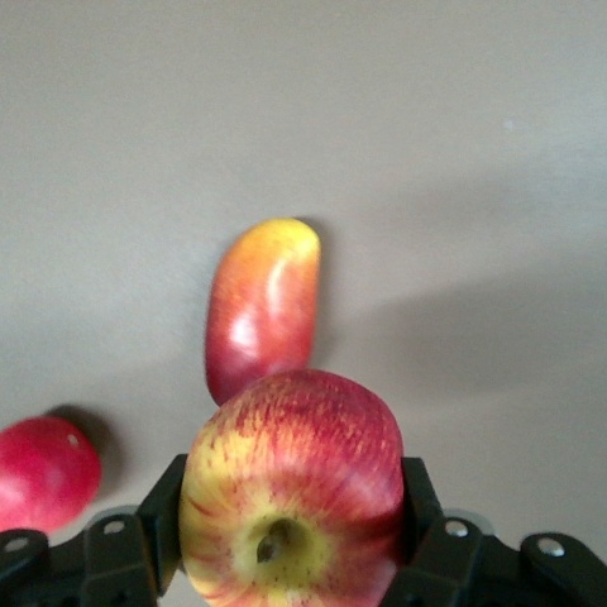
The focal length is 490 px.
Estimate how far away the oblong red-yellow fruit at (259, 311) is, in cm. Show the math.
Actual span ~ 6.3 cm
Edge pixels: (208, 307), (316, 316)
Span in the image = sqrt((316 - 208)**2 + (316 - 307)**2) = 108 px
Distance from the camera = focal length * actual span / span in the image = 490 * 6.3 / 108 = 28.6 cm
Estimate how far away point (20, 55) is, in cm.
31.4
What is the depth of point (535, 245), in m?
0.313
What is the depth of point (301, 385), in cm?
14.4
